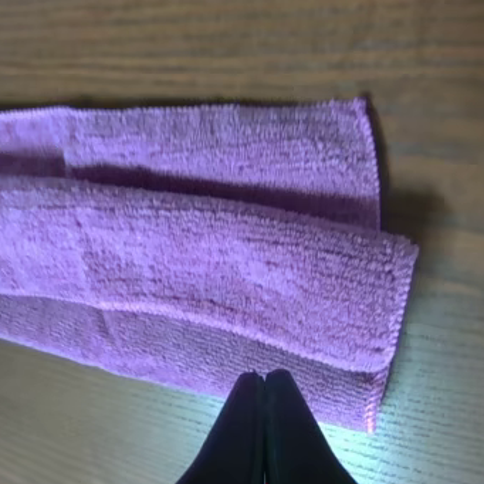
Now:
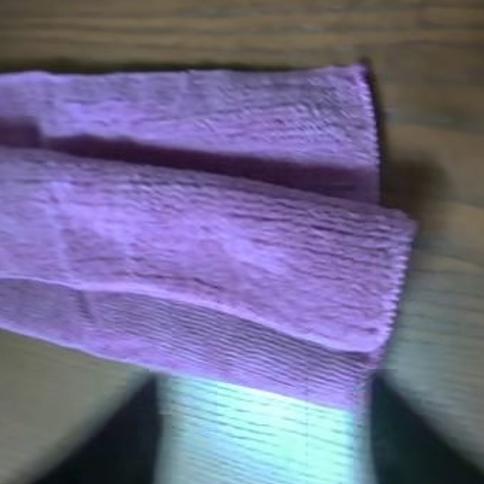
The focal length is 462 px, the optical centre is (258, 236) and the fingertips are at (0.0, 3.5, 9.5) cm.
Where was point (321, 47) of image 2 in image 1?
[325, 83]
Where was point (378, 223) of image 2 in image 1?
[383, 247]
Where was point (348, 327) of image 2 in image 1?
[355, 346]
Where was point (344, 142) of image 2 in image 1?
[346, 173]
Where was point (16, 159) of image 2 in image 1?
[41, 187]
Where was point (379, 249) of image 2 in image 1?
[384, 272]
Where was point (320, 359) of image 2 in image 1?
[327, 380]
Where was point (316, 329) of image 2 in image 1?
[324, 349]
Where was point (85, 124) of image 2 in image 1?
[105, 156]
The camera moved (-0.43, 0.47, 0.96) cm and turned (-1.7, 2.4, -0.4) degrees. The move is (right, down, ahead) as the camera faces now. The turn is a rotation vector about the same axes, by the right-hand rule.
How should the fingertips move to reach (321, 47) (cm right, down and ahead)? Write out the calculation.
In image 1: (325, 83)
Lens distortion: small
Corrected for the turn = (325, 83) rotated by (1.7, -2.4, 0.4) degrees = (307, 69)
Disparity in y = 69 - 47 = 22 px
Pixels from centre = 69 - 236 = -167 px
Depth = (focal length · move down - pixels from centre · move ahead) / disparity = (462 · 0.47 - (-167) · 0.96) / 22 = (217.14 - (-160.32)) / 22 = 377.46 / 22 = 17.2 cm
Right of the camera = (x - centre x) · depth / focal length = (321 - 258) · 17.2 / 462 = 2.3 cm
Down from the camera = (y - centre y) · depth / focal length = (47 - 236) · 17.2 / 462 = -7.0 cm
Offset = (right, down, depth) - fingertips = (2.3, -7.0, 17.2) - (0.0, 3.5, 9.5) = (2.3, -10.5, 7.7) cm
If I closed now, would that point be between the fingertips? no
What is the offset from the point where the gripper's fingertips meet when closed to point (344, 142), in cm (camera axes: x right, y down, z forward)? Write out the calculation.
In image 1: (346, 173)
Lens distortion: small
Corrected for the turn = (346, 173) rotated by (1.7, -2.4, 0.4) degrees = (327, 160)
Disparity in y = 160 - 142 = 18 px
Pixels from centre = 160 - 236 = -76 px
Depth = (focal length · move down - pixels from centre · move ahead) / disparity = (462 · 0.47 - (-76) · 0.96) / 18 = (217.14 - (-72.96)) / 18 = 290.1 / 18 = 16.1 cm
Right of the camera = (x - centre x) · depth / focal length = (344 - 258) · 16.1 / 462 = 3.0 cm
Down from the camera = (y - centre y) · depth / focal length = (142 - 236) · 16.1 / 462 = -3.3 cm
Offset = (right, down, depth) - fingertips = (3.0, -3.3, 16.1) - (0.0, 3.5, 9.5) = (3.0, -6.8, 6.6) cm
If I closed now, would that point be between the fingertips? no
